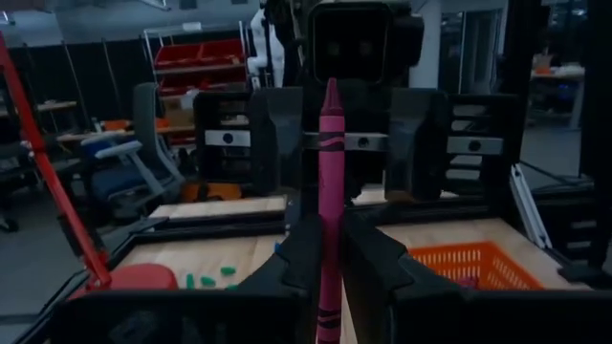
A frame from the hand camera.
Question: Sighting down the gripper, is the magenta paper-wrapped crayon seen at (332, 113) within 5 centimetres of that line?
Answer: yes

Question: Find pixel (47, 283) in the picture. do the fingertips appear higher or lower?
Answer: The fingertips are higher in the picture.

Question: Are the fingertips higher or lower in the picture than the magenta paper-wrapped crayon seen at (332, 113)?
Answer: In the picture, the fingertips appear lower than the magenta paper-wrapped crayon seen at (332, 113).

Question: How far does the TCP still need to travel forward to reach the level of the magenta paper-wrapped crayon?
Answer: About 0.5 centimetres, forward only.

